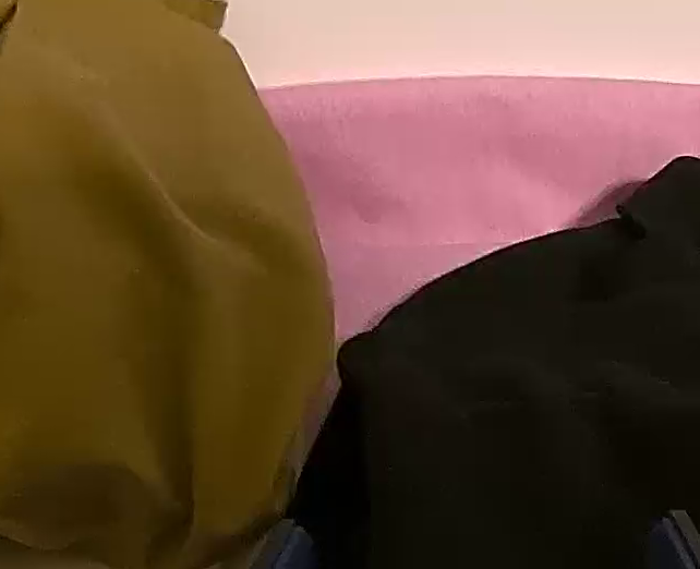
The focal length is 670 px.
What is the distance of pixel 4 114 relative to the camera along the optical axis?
6.08 inches

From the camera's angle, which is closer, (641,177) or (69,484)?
(69,484)

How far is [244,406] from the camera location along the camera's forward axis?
5.64 inches

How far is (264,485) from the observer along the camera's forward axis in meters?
0.139

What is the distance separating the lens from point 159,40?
0.225 metres

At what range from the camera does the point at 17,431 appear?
0.119 metres

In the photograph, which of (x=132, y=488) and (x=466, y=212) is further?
(x=466, y=212)

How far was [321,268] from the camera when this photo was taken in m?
0.184

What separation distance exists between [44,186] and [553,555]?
135mm

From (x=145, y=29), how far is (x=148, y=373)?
5.73 inches

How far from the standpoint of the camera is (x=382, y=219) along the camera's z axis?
318mm

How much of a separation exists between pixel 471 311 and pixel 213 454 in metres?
0.109

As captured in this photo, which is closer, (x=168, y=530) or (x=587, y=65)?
(x=168, y=530)

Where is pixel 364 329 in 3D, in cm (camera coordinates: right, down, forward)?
(0.5, 1.5, 22.2)

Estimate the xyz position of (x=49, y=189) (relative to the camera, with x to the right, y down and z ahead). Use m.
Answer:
(-0.071, -0.023, 0.145)

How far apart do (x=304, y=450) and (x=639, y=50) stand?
263 mm

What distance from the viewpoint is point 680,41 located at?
0.972 ft

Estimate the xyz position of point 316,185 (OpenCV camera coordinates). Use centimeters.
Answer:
(-1.6, -4.7, 31.5)

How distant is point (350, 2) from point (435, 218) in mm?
111

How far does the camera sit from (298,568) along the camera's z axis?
0.107m

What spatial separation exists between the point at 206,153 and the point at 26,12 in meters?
0.093

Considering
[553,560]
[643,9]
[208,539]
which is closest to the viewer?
[553,560]

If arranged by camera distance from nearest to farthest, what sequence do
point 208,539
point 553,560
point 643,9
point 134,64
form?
point 553,560 < point 208,539 < point 134,64 < point 643,9
